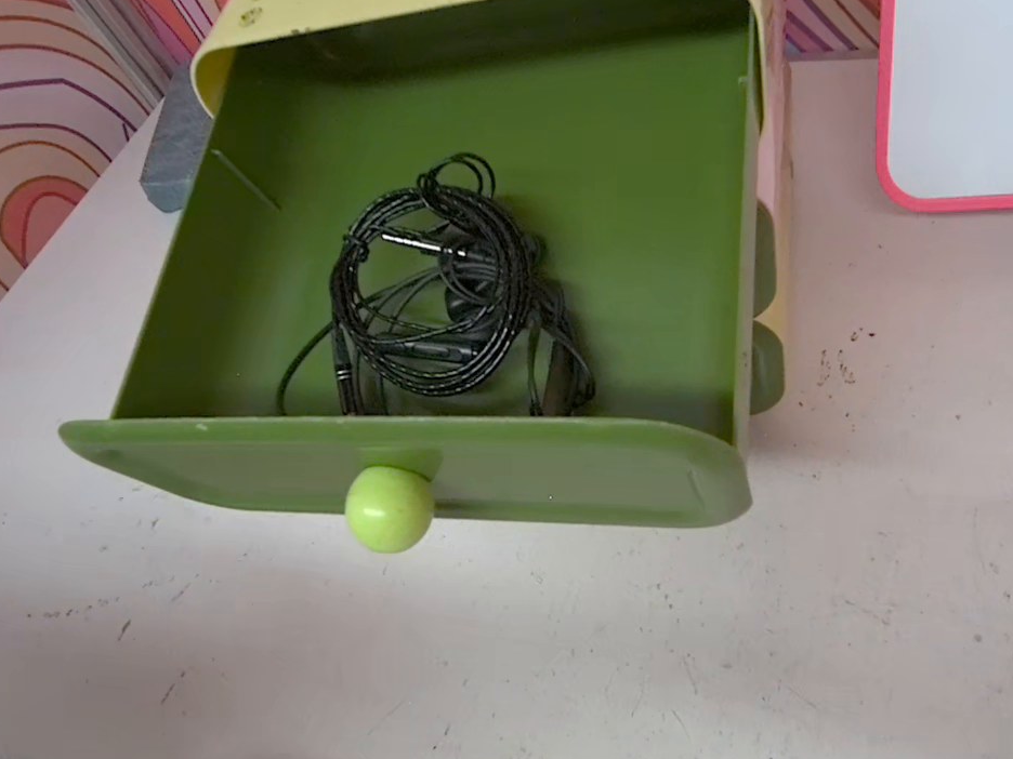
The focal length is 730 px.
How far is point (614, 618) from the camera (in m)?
0.353
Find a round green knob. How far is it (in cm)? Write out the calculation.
Position in the image: (387, 493)
Endpoints: (345, 503), (432, 517)
Size in pixels = sqrt((432 - 345)^2 + (517 - 503)^2) = 88 px
Actual size: about 2.3 cm
Depth = focal length * actual size / size in pixels = 730 * 2.3 / 88 = 19.1 cm
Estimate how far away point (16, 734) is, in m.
0.404
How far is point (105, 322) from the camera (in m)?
0.577
